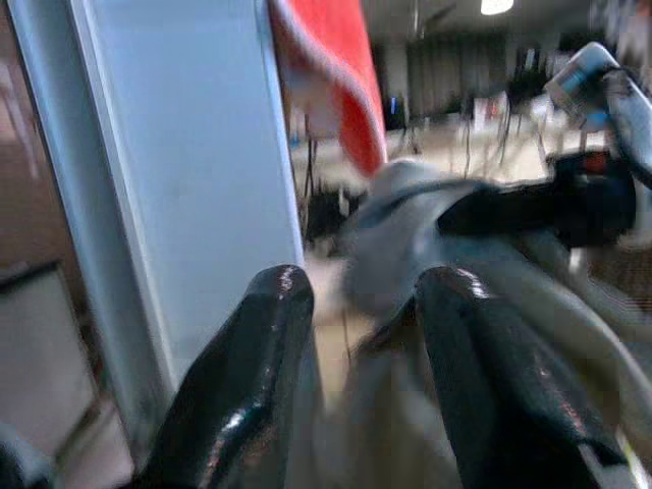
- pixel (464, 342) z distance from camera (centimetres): 7
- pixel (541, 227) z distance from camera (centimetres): 23
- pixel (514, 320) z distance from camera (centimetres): 7
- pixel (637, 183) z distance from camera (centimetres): 21
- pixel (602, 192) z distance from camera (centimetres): 22
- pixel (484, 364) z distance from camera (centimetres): 6
